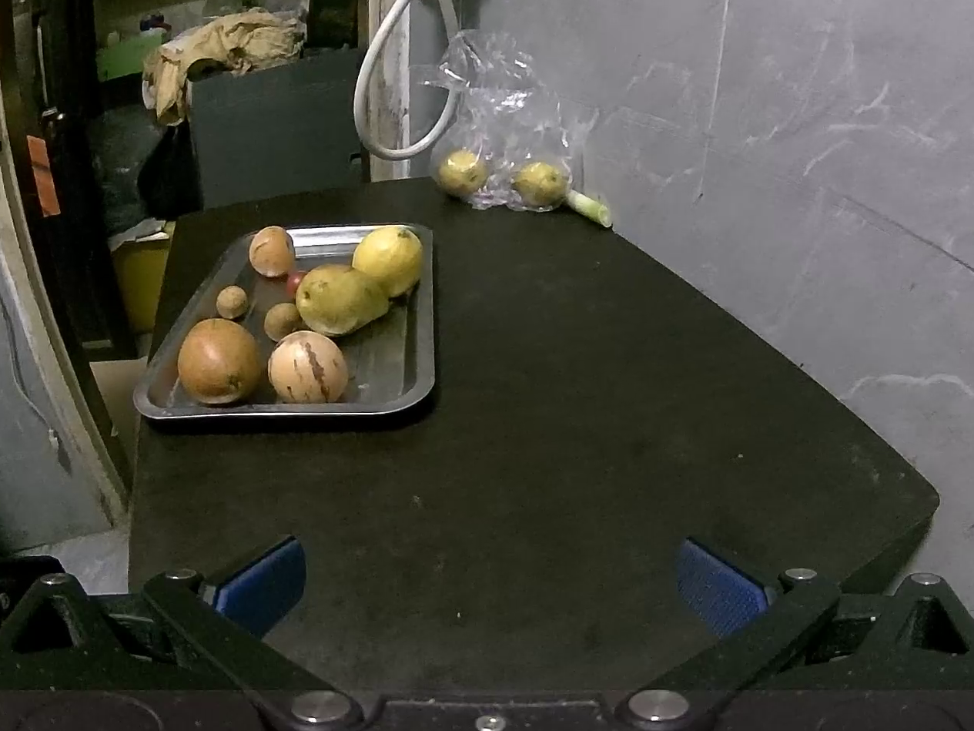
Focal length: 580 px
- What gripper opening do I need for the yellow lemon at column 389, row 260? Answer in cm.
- 5.4 cm wide.
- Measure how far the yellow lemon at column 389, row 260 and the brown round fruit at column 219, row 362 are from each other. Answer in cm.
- Roughly 15.8 cm.
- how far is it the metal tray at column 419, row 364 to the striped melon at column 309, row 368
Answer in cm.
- Estimated: 7.9 cm.
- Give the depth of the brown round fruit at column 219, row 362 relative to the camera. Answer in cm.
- 32.2 cm or so.
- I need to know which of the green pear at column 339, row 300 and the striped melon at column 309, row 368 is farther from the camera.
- I'd go with the green pear.
